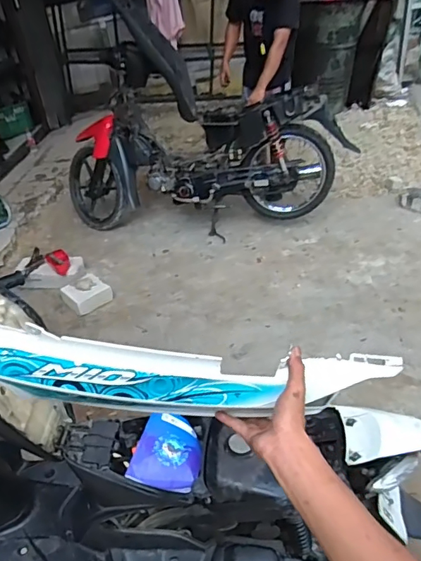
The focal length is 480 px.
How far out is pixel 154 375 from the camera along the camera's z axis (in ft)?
1.926

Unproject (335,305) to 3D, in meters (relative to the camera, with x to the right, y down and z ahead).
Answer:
(0.610, 0.161, 2.511)

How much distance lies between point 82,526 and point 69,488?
0.158m

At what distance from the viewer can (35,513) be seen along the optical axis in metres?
1.326

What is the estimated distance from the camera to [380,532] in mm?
449

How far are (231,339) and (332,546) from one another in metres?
1.898

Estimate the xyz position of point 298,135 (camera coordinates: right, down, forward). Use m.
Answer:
(0.438, -0.713, 2.795)

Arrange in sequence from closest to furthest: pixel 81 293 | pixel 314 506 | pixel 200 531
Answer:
1. pixel 314 506
2. pixel 200 531
3. pixel 81 293

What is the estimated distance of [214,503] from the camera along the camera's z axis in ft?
3.226

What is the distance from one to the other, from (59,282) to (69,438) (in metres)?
1.643

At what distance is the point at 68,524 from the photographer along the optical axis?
127.2cm

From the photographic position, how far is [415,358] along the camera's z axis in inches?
87.26

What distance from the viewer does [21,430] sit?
3.115ft

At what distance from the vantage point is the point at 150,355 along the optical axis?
0.588 metres

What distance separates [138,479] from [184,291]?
65.23 inches

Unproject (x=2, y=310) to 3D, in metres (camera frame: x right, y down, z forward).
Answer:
(-0.451, 0.071, 1.002)

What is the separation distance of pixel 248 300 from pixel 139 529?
1.620m

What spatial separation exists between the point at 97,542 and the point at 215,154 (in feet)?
7.281

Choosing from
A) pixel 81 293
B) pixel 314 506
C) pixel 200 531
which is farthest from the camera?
pixel 81 293

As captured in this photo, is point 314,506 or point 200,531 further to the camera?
point 200,531

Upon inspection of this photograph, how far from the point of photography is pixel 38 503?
4.450ft

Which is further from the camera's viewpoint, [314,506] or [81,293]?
[81,293]
